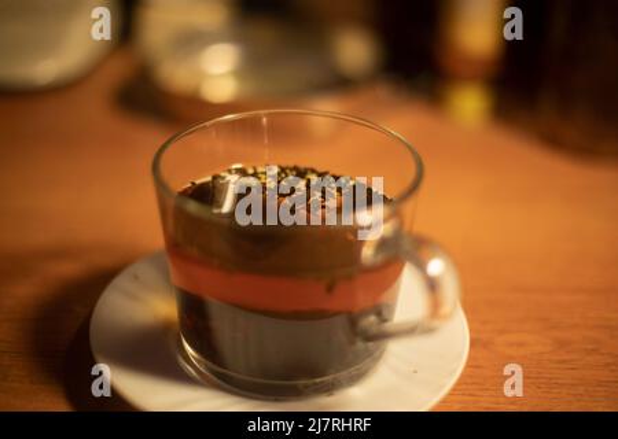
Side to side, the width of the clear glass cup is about 3.2 in.
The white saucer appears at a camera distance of 14.0 in.
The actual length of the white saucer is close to 5.0 in.
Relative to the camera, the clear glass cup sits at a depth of 13.5 in.
